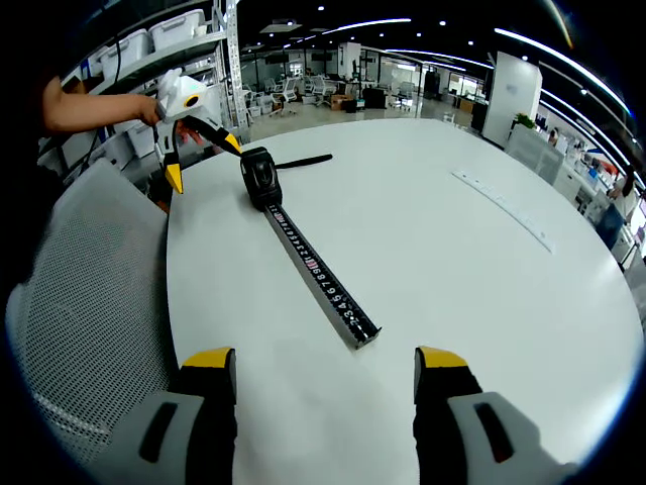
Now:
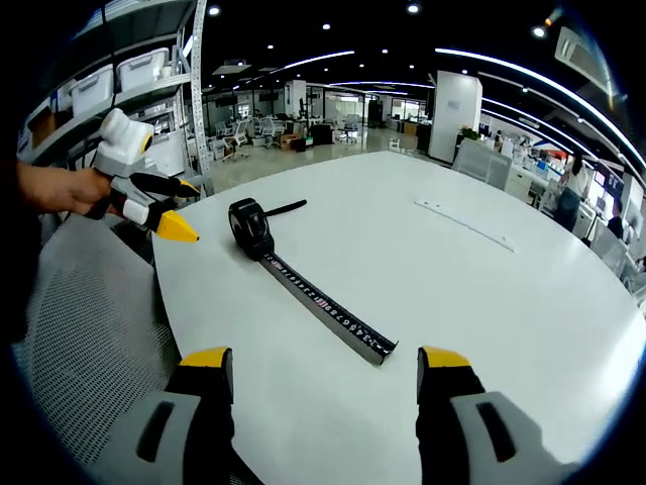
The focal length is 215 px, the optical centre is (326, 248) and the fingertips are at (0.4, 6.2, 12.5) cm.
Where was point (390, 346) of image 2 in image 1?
[371, 330]
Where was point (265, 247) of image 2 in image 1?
[271, 197]
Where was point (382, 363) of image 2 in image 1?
[358, 348]
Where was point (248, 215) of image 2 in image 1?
[255, 163]
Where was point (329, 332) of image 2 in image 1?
[312, 299]
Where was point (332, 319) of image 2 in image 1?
[317, 285]
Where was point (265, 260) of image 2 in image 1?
[269, 211]
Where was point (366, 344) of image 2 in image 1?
[346, 321]
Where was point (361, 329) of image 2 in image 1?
[345, 303]
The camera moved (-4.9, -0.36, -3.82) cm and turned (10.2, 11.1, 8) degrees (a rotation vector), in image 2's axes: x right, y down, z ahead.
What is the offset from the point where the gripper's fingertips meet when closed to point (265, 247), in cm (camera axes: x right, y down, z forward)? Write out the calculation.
Same point in image 1: (271, 197)
Lens distortion: small
Corrected for the turn = (271, 197) rotated by (-10.2, -11.1, -8) degrees = (221, 245)
Shift in x = 221 - 265 = -44 px
Pixels from centre = 221 - 326 = -105 px
Depth = (focal length · move right - pixels from centre · move ahead) / shift = (215 · (-4.9) - (-105) · (-3.82)) / (-44) = (-1053.5 - 401.1) / (-44) = -1454.6 / (-44) = 33.1 cm
Right of the camera ≈ -9.6 cm
Down from the camera ≈ -0.3 cm
Offset = (right, down, depth) - fingertips = (-9.6, -0.3, 33.1) - (0.4, 6.2, 12.5) = (-10.0, -6.5, 20.6) cm
Between the fingers? no
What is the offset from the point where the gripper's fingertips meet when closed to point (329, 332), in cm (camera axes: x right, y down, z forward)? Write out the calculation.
Same point in image 1: (312, 299)
Lens distortion: small
Corrected for the turn = (312, 299) rotated by (-10.2, -11.1, -8) degrees = (278, 349)
Shift in x = 278 - 329 = -51 px
Pixels from centre = 278 - 326 = -48 px
Depth = (focal length · move right - pixels from centre · move ahead) / shift = (215 · (-4.9) - (-48) · (-3.82)) / (-51) = (-1053.5 - 183.36) / (-51) = -1236.86 / (-51) = 24.3 cm
Right of the camera ≈ 0.3 cm
Down from the camera ≈ 10.1 cm
Offset = (right, down, depth) - fingertips = (0.3, 10.1, 24.3) - (0.4, 6.2, 12.5) = (-0.1, 3.9, 11.8) cm
Between the fingers? no
